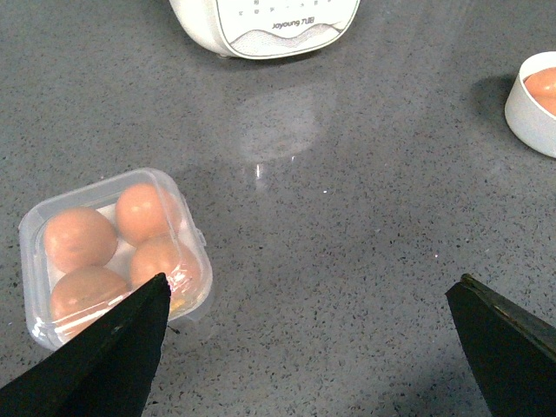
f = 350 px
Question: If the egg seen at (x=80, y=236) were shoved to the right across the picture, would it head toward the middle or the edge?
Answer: The middle

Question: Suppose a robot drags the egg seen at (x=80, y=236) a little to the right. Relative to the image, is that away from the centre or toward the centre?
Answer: Toward the centre

